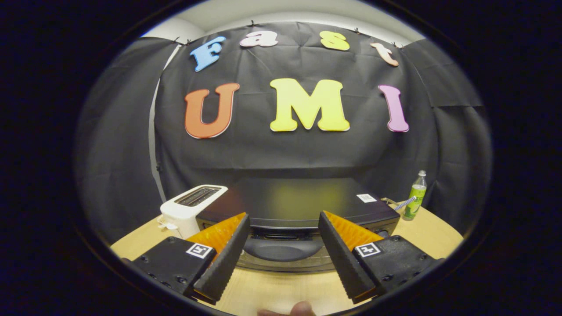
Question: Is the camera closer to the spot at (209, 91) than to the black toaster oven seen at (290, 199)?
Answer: No.

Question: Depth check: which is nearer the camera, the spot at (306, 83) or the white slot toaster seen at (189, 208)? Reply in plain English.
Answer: The white slot toaster seen at (189, 208), I think.

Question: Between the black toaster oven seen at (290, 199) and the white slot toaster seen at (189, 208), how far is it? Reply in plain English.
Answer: roughly 21.3 cm

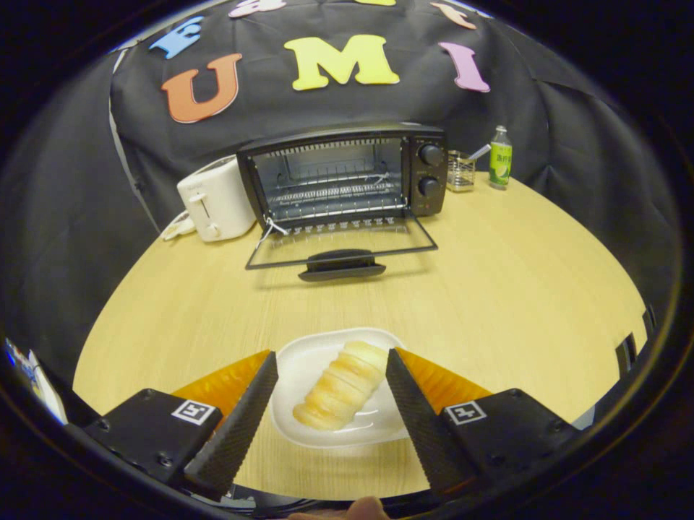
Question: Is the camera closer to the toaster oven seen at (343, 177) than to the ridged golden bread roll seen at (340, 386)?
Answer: No.

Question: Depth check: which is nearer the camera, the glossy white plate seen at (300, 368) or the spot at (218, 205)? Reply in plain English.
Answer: The glossy white plate seen at (300, 368), I think.

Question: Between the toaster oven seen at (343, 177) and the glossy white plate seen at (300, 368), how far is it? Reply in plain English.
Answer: roughly 46.4 cm

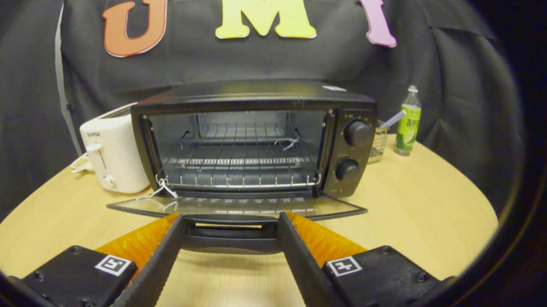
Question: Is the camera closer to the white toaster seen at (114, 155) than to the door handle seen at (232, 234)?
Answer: No.

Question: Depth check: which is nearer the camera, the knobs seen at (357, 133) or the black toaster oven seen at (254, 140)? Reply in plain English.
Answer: The knobs, I think.

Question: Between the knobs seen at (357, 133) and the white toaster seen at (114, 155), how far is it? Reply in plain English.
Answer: roughly 35.8 cm

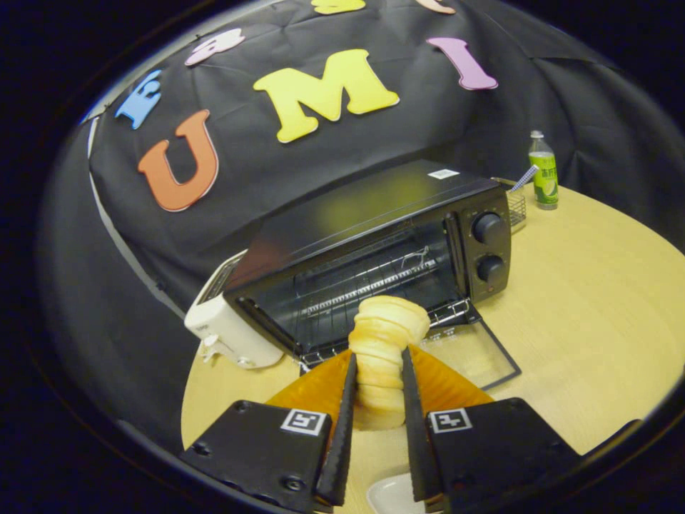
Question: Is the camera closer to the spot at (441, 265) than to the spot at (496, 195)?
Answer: No.

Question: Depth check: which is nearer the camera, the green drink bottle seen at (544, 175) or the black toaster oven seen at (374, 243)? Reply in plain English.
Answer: The black toaster oven, I think.

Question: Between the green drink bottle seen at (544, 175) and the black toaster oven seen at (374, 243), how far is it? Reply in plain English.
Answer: roughly 42.2 cm

